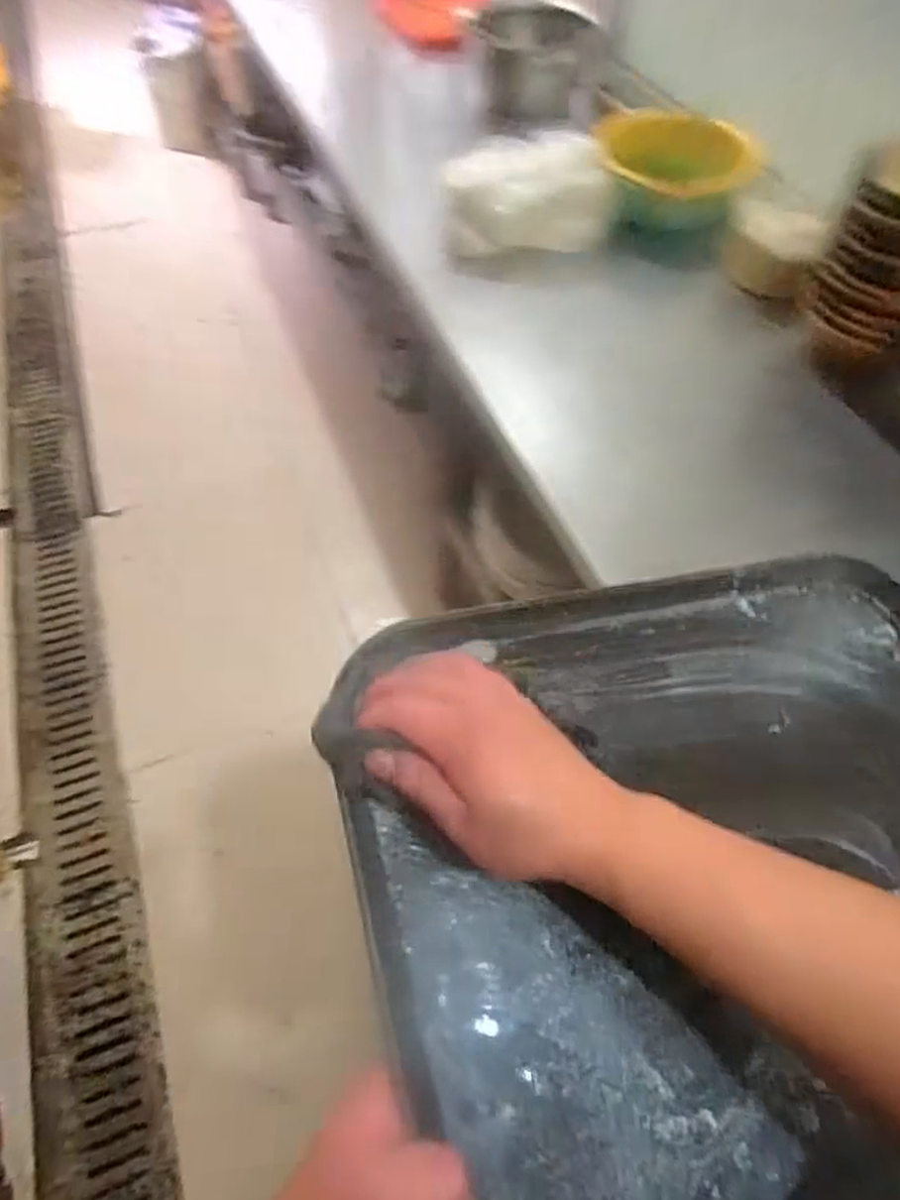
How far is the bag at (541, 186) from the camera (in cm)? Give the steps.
Opposite edges: (444, 194), (616, 194)
Physical span ≈ 30.3 cm
Span in pixels = 616 − 444 = 172 px
Focal length ≈ 690 px
Distance from the camera = focal length × physical span ÷ span in pixels = 690 × 30.3 ÷ 172 = 121.6 cm
